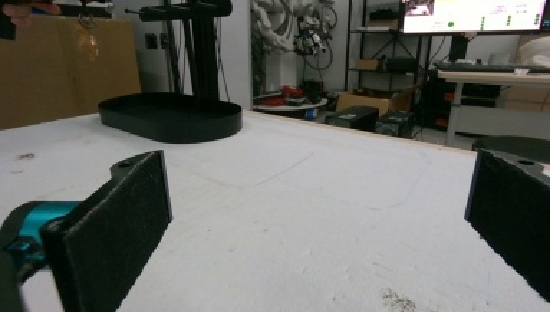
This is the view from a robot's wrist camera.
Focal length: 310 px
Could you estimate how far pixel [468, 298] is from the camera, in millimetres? 180 millimetres
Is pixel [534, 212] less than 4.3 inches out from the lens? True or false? true
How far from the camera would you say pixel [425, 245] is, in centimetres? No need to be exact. 23 centimetres
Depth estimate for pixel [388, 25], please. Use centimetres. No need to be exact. 286 centimetres
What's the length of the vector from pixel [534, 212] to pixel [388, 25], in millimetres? 3213 millimetres
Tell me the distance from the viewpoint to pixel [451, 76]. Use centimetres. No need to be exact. 123 centimetres
